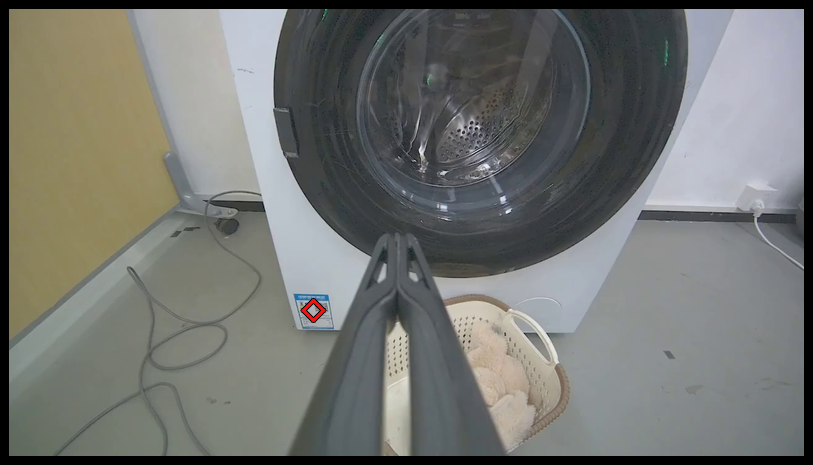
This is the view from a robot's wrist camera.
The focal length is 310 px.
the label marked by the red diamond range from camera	63.6 cm
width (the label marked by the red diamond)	7.1 cm
